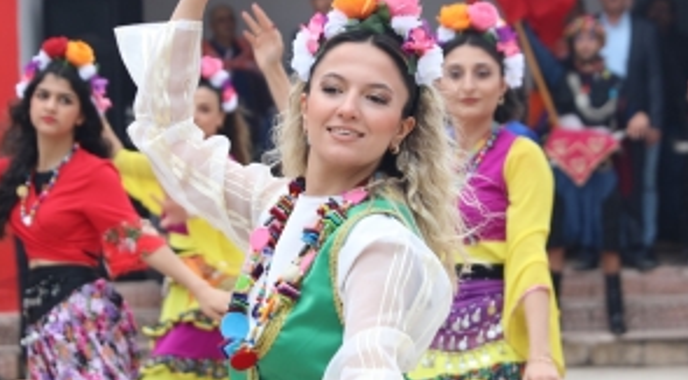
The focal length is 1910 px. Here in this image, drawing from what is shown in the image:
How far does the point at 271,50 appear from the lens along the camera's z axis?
4338mm

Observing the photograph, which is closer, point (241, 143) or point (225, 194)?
point (225, 194)

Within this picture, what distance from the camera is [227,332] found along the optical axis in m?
3.57

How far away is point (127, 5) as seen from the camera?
14.3m

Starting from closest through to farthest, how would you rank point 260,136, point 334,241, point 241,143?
point 334,241 → point 241,143 → point 260,136

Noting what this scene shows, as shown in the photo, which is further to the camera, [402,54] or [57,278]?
[57,278]

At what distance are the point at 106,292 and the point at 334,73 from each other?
10.2 feet

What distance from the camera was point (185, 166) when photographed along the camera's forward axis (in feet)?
13.3

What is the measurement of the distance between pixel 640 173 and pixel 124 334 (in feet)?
23.5

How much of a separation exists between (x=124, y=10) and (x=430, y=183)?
10.8 m

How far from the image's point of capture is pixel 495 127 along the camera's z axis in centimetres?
595

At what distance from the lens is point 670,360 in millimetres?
12343

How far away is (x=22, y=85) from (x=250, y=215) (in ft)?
9.36

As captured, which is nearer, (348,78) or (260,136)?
(348,78)

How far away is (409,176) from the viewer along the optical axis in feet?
12.0

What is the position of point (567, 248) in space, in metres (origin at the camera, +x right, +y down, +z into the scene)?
(1.55, 0.40, 13.15)

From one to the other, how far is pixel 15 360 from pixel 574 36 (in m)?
4.30

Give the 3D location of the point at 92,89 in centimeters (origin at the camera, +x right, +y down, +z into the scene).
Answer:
(-88, -35, 670)

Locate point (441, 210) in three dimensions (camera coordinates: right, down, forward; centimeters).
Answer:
(19, 4, 368)

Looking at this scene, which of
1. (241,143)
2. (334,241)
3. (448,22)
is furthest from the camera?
(241,143)

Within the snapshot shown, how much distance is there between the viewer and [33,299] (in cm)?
653

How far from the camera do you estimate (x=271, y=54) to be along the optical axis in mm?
4345

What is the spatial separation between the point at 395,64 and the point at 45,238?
315 cm
